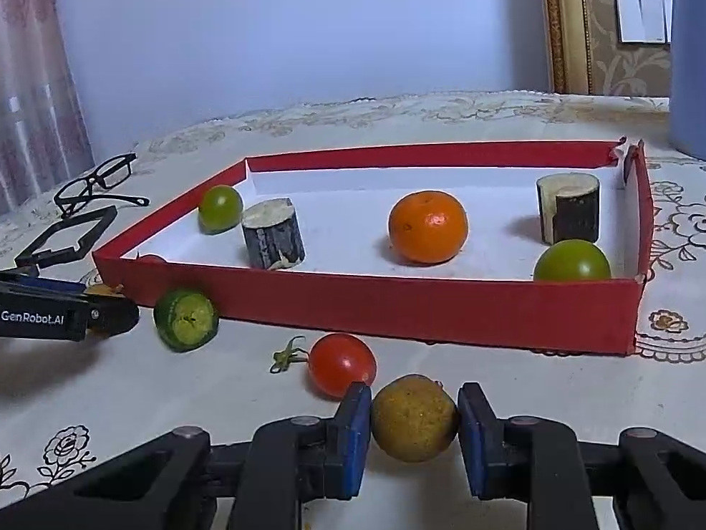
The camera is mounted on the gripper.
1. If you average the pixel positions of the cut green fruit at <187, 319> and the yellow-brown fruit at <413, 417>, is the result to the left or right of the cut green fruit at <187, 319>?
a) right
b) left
a) right
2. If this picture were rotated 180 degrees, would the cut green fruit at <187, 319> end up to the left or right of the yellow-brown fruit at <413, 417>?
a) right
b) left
a) right
